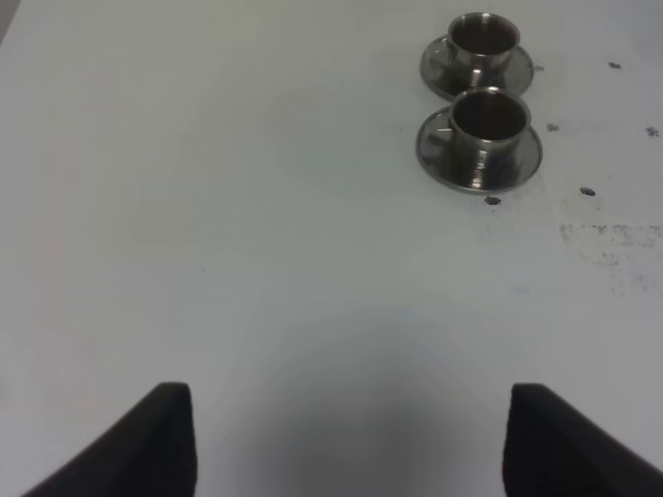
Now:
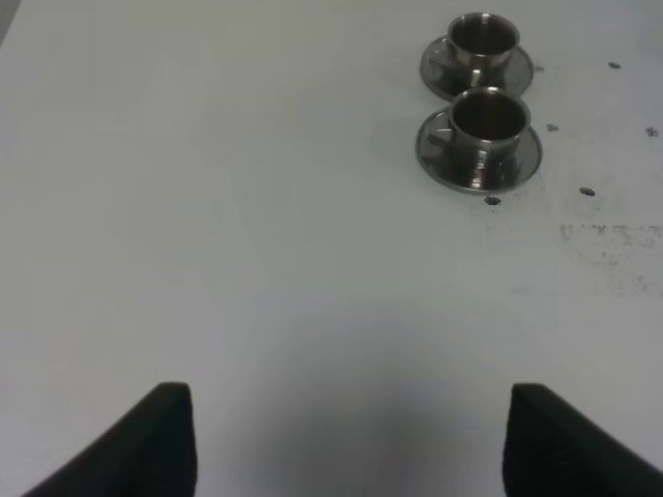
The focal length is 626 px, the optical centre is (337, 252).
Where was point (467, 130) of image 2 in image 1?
[468, 130]
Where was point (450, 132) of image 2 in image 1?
[450, 131]
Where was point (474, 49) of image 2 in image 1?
[475, 49]
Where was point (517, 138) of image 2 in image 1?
[517, 138]
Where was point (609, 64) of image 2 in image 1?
[609, 64]
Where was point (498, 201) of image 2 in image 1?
[499, 201]
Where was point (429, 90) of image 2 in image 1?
[429, 90]
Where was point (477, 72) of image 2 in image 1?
[477, 72]
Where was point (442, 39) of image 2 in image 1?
[442, 39]
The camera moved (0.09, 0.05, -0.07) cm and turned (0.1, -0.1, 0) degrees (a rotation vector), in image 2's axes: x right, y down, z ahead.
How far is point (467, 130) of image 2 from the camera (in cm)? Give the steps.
In image 1: (468, 130)
Lens distortion: small
Without the rotation = (468, 130) rotated by (-0.1, 0.1, 0) degrees = (469, 131)
Parallax in x = 469 - 467 = 2 px, too small to triangulate
Depth ~ 46.7 cm
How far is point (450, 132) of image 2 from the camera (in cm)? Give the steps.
In image 1: (450, 131)
Lens distortion: small
Without the rotation = (450, 131) rotated by (-0.1, 0.1, 0) degrees = (451, 132)
Parallax in x = 451 - 450 = 1 px, too small to triangulate
Depth ~ 46.2 cm
